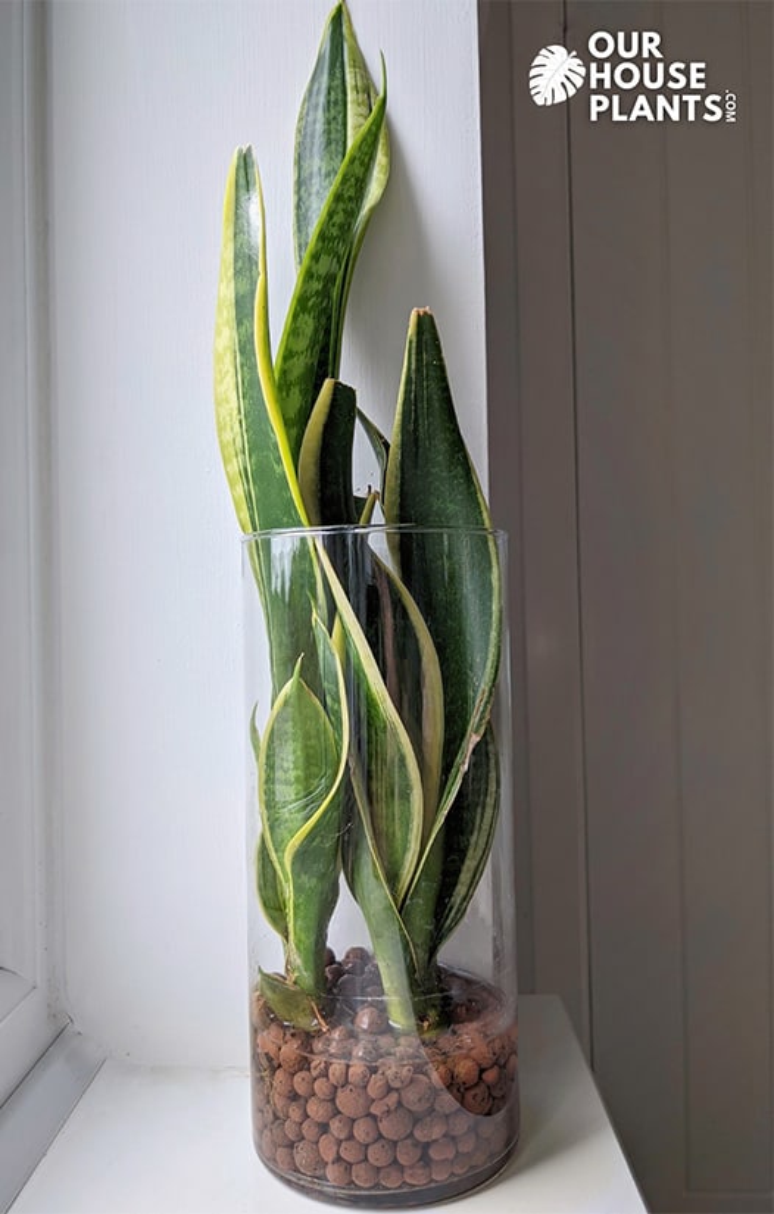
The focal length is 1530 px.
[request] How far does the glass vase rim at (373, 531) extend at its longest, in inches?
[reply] About 4.6 in.
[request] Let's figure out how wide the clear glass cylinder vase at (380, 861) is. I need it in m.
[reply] About 0.117 m.
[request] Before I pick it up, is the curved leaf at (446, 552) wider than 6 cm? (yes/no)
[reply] No.
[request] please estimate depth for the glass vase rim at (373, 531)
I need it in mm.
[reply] About 684 mm.
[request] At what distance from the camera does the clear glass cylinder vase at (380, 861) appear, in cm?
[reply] About 68.4 cm.
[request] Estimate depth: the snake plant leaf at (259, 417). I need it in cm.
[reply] About 70.7 cm.
